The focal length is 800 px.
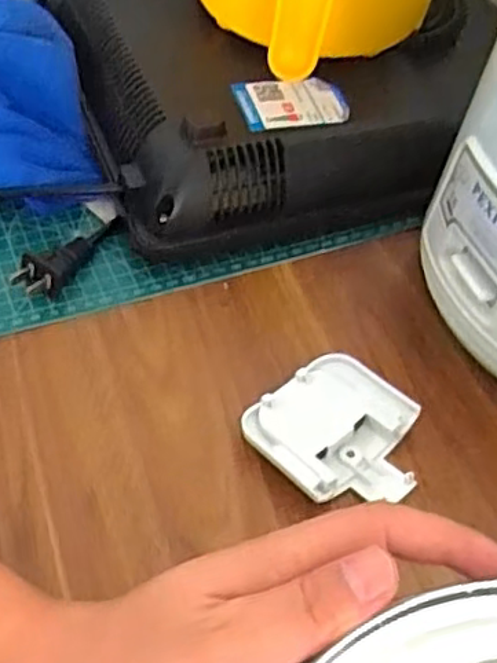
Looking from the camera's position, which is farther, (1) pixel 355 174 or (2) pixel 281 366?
(1) pixel 355 174

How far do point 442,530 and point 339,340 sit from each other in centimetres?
17.0

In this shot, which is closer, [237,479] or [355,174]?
[237,479]

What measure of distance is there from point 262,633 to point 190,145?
0.276 m

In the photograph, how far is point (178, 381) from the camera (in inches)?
16.23

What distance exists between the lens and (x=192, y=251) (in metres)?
0.458

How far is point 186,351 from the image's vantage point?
423 mm

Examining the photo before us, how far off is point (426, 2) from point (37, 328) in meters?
0.319

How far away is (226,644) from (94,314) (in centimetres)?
22.8

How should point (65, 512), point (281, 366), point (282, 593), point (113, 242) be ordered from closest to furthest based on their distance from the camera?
point (282, 593)
point (65, 512)
point (281, 366)
point (113, 242)

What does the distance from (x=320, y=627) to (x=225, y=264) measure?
9.84 inches

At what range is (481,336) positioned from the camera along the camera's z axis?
15.91 inches

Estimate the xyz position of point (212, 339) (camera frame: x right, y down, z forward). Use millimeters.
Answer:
(-20, 4, 433)

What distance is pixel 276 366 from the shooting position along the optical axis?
422mm

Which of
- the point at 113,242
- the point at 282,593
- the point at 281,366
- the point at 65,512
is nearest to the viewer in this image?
the point at 282,593

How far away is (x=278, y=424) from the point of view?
0.400 metres

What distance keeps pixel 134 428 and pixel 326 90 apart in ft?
0.781

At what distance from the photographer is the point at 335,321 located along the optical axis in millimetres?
446

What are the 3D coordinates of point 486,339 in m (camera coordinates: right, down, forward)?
(0.114, 0.003, 0.401)

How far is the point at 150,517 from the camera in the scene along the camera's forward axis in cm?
37.0

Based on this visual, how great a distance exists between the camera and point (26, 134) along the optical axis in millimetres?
467

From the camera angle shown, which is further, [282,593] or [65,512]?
[65,512]

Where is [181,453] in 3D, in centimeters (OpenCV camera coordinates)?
(-3.3, 5.9, 38.8)
